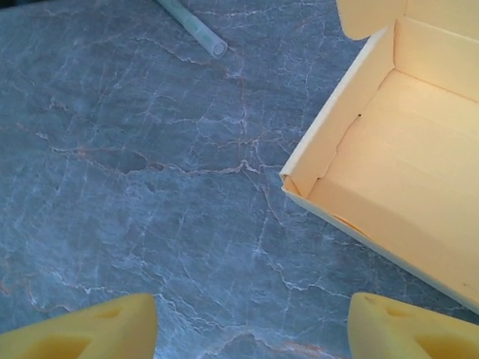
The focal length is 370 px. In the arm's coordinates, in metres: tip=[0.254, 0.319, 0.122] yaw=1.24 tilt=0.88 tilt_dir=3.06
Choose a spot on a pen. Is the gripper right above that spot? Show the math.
Pen: at (181, 12)
Where the gripper would land: (312, 317)
Gap right in the picture: about -0.085 m
Gap up in the picture: about 0.218 m
Picture right, in the arm's axes = (cos(yaw), sin(yaw)) = (cos(1.24), sin(1.24)) = (0.325, 0.946)
Picture up, in the arm's axes = (-sin(yaw), cos(yaw)) = (-0.946, 0.325)
Move = gap right * picture right + gap up * picture up = -0.085 * (0.325, 0.946) + 0.218 * (-0.946, 0.325) = (-0.234, -0.010) m
Target = tip + move = (0.254, 0.319) + (-0.234, -0.010) = (0.020, 0.309) m
Distance to move = sqrt((-0.234)^2 + (-0.010)^2) = 0.234 m
Lined up (within 0.02 m)? 0.234 >= 0.02, so no
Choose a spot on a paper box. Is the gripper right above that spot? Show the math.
Paper box: at (447, 155)
Where the gripper would land: (312, 317)
Gap right in the picture: about 0.076 m
Gap up in the picture: about 0.080 m
Picture right, in the arm's axes = (cos(yaw), sin(yaw)) = (cos(1.24), sin(1.24)) = (0.325, 0.946)
Picture up, in the arm's axes = (-sin(yaw), cos(yaw)) = (-0.946, 0.325)
Move = gap right * picture right + gap up * picture up = 0.076 * (0.325, 0.946) + 0.080 * (-0.946, 0.325) = (-0.051, 0.098) m
Target = tip + move = (0.254, 0.319) + (-0.051, 0.098) = (0.203, 0.417) m
Distance to move = sqrt((-0.051)^2 + 0.098^2) = 0.110 m
Lined up (within 0.02 m)? 0.110 >= 0.02, so no
